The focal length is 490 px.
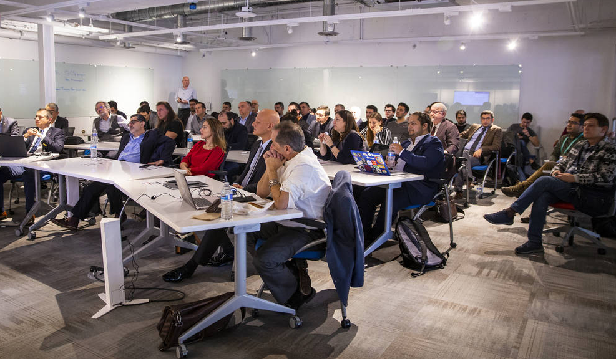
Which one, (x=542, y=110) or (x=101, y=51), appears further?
(x=101, y=51)

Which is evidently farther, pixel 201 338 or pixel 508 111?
pixel 508 111

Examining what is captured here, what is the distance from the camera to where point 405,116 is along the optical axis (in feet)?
30.0

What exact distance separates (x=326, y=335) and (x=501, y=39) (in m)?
9.15

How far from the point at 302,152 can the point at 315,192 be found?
307 mm

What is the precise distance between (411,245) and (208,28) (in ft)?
21.0

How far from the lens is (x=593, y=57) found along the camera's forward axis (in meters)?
9.50

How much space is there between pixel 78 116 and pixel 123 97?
1497 mm

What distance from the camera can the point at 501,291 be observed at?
3847mm

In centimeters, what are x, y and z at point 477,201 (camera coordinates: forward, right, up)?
(753, 260, -34)

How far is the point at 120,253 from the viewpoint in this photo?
131 inches

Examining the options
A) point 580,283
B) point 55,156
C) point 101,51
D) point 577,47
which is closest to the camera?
point 580,283

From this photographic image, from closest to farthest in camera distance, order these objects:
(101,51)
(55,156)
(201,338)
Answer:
(201,338)
(55,156)
(101,51)

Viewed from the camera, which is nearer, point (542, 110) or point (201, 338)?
point (201, 338)

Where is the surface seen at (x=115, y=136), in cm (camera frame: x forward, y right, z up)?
(862, -342, 77)

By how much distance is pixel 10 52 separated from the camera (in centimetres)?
1145

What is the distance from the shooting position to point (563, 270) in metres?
4.41

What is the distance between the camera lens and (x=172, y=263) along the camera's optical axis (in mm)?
4318

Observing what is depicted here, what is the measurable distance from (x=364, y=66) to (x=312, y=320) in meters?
9.62

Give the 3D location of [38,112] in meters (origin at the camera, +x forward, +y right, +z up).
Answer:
(6.31, -3.52, 0.87)

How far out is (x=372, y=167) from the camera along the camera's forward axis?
15.4 feet

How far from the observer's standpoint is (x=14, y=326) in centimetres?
306

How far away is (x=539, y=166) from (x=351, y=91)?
4719mm
